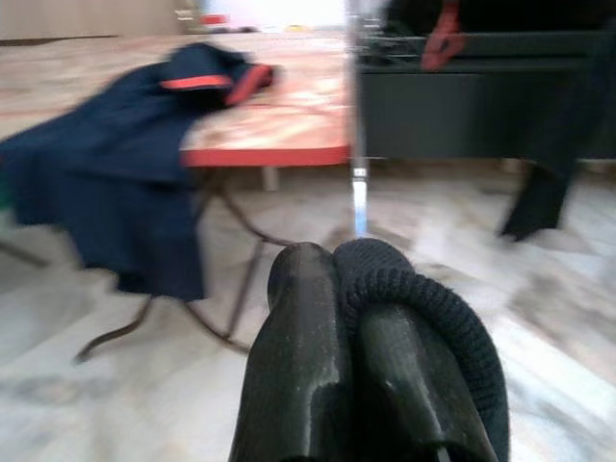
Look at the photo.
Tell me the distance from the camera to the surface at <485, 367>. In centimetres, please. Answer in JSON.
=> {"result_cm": 6.5}
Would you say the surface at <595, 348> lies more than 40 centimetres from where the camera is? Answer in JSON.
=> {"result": true}
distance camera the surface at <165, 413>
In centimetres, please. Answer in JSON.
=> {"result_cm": 86.2}
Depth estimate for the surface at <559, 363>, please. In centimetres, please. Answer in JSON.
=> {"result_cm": 93.5}
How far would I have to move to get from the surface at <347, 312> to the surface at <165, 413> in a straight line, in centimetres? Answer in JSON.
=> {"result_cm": 94.9}
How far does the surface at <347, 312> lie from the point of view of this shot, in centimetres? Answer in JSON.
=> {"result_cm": 6.6}
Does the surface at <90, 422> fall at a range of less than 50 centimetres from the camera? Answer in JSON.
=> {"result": false}
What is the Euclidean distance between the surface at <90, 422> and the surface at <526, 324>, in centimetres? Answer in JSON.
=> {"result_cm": 108.6}
